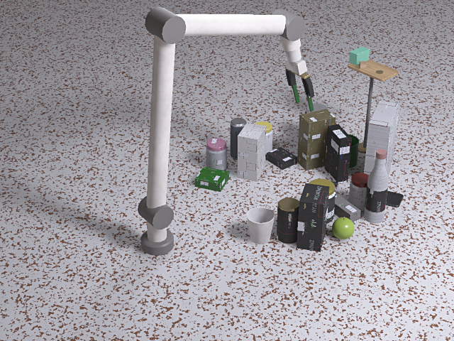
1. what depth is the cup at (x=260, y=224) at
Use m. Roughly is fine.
about 2.3 metres
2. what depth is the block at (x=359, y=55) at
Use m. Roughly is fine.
about 2.6 metres
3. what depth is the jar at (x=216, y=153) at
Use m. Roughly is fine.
about 2.6 metres
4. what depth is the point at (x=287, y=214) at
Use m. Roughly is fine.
about 2.3 metres
